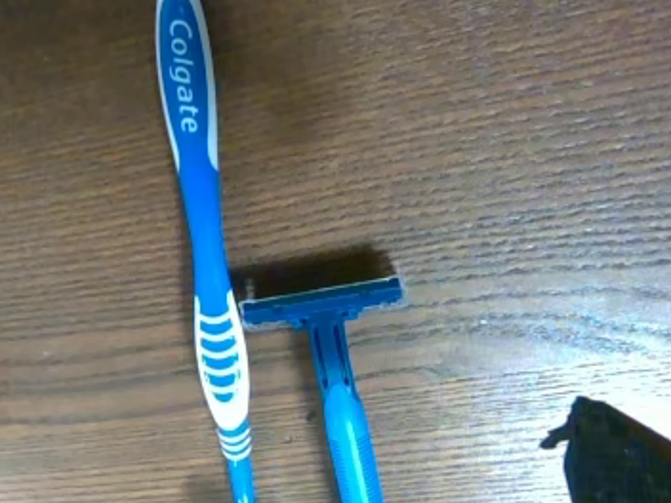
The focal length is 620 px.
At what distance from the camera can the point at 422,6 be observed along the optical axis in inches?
5.81

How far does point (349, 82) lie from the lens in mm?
152

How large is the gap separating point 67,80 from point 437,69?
0.305ft

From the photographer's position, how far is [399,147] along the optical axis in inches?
6.17

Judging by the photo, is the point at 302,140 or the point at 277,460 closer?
the point at 302,140

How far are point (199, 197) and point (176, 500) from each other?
0.10 metres

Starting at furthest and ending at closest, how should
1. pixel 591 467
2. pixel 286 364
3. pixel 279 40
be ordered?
pixel 286 364
pixel 279 40
pixel 591 467

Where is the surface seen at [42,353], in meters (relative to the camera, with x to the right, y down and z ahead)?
(-0.086, 0.030, 0.172)

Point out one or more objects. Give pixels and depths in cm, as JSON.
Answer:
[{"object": "blue toothbrush", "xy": [199, 202], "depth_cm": 14.9}, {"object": "blue razor", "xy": [326, 307], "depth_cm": 15.7}]

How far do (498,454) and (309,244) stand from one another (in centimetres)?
7.8

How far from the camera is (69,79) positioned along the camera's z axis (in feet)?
0.49

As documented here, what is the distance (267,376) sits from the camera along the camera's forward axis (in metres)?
0.17

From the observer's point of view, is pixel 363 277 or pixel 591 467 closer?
pixel 591 467

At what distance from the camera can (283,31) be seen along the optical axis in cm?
14.8

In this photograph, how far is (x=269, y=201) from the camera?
160 millimetres

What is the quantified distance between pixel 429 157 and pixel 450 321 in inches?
1.72

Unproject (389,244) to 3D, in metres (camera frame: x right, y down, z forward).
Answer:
(0.013, -0.002, 0.164)

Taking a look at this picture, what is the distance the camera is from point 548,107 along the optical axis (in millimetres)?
155
